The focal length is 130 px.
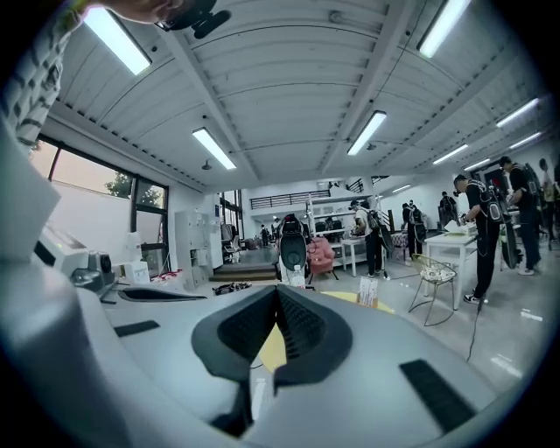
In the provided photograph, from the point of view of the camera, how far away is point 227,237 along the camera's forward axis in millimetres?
4352

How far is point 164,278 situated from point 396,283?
4067 millimetres

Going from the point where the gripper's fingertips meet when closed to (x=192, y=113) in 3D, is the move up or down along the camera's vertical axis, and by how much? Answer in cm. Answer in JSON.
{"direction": "up", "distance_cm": 158.6}

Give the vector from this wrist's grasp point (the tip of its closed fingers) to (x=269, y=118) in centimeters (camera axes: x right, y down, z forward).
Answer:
(-15.0, -166.1, 163.2)

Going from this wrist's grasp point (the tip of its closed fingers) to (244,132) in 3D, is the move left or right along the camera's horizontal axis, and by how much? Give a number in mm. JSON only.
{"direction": "left", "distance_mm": 584}

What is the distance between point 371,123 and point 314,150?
1456 mm

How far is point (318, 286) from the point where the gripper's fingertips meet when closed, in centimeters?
252.8

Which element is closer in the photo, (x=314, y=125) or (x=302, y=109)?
(x=302, y=109)

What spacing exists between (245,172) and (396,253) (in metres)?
4.67

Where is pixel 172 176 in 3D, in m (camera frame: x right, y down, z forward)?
(-2.537, -1.101, 2.566)

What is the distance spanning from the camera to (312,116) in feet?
5.72

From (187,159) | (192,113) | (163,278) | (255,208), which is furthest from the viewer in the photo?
(255,208)

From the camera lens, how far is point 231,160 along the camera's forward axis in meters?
2.25

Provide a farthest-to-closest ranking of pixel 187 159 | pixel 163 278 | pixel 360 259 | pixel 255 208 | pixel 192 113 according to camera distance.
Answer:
pixel 255 208 → pixel 360 259 → pixel 187 159 → pixel 163 278 → pixel 192 113

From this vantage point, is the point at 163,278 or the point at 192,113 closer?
the point at 192,113

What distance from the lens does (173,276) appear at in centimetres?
204.7

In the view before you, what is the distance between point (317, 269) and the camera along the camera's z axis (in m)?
2.46

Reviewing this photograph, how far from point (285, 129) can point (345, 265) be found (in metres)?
3.12

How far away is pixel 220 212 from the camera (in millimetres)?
4307

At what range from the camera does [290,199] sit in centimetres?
475.2

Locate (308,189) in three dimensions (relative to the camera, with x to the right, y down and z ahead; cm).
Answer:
(109.2, -123.4, 480.4)

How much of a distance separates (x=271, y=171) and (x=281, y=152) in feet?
3.06

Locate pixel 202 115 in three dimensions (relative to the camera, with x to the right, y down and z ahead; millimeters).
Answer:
(-1101, -1533, 1439)

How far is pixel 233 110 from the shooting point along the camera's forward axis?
1481 mm

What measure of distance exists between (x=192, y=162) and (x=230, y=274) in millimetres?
2862

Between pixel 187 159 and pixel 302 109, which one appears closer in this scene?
pixel 302 109

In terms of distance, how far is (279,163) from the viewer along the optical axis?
10.539ft
